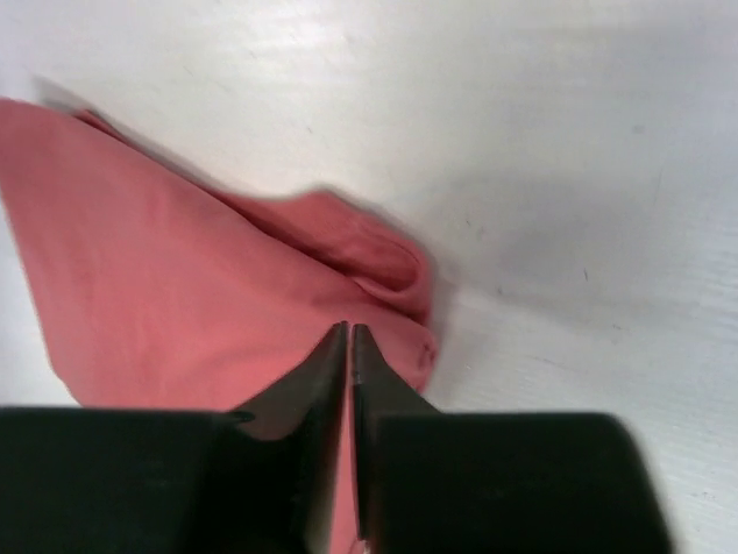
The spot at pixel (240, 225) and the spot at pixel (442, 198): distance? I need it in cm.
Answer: Roughly 9.1 cm
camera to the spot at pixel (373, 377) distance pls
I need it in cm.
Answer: Roughly 9.6 cm
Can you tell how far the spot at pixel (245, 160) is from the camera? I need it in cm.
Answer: Roughly 20.7 cm
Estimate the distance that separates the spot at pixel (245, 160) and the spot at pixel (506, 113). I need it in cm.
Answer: Roughly 11.7 cm
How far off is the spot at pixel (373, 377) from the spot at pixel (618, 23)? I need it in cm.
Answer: Roughly 11.7 cm
